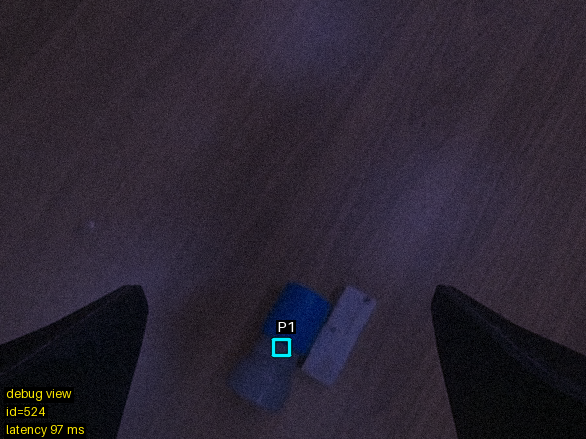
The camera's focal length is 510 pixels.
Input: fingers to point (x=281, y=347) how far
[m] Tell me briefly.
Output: From the fingertips, the distance to point (x=281, y=347) comes to 0.119 m.
